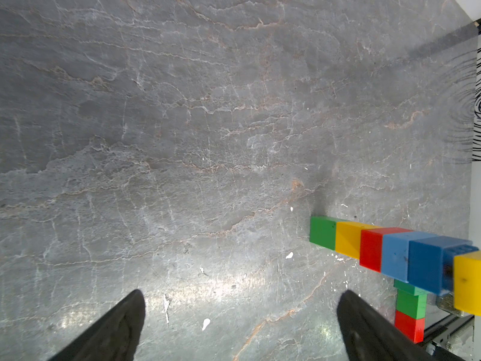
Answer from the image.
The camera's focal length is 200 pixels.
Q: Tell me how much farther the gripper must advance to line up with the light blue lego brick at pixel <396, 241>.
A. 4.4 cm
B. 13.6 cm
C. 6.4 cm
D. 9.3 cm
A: C. 6.4 cm
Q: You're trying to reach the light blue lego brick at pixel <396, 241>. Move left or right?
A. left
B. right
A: B. right
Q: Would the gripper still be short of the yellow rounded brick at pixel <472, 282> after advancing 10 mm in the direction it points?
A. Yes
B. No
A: A. Yes
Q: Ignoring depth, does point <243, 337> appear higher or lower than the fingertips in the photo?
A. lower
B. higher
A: A. lower
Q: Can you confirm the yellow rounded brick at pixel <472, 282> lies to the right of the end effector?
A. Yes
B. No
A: A. Yes
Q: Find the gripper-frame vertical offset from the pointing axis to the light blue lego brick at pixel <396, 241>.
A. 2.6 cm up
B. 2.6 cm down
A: B. 2.6 cm down
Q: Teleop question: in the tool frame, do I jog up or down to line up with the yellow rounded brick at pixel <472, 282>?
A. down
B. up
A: A. down
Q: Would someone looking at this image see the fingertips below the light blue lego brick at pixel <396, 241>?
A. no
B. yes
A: B. yes
